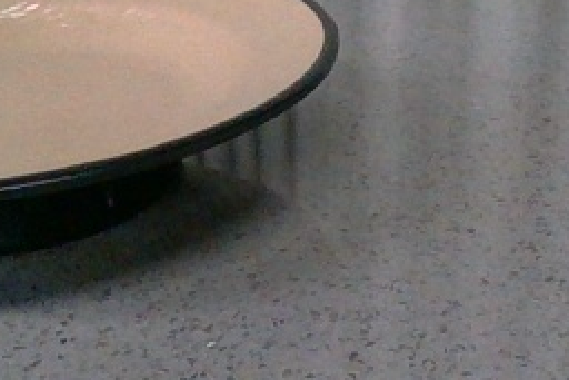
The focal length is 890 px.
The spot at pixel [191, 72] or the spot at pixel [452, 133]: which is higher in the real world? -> The one that's higher is the spot at pixel [191, 72].
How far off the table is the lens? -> The lens's height over the table is 137 mm.
